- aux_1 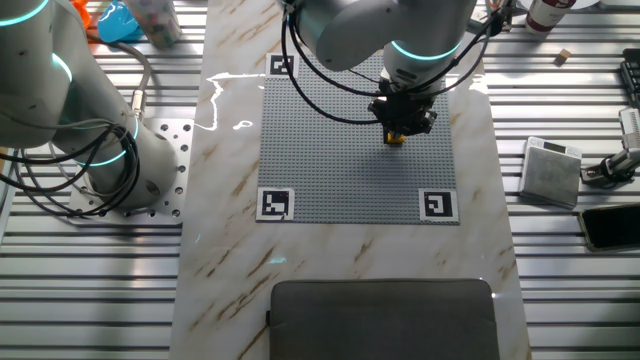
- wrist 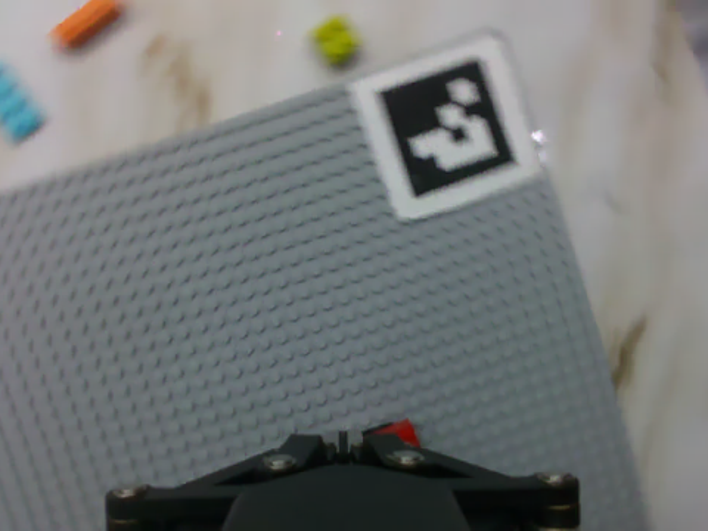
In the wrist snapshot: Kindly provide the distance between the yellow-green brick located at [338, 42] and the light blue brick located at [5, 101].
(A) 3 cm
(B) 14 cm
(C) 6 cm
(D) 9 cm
(B)
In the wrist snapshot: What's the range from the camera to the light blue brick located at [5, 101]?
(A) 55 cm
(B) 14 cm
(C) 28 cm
(C)
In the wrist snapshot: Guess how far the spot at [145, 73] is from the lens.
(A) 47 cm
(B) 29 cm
(B)
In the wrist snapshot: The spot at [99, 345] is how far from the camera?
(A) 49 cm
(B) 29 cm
(B)
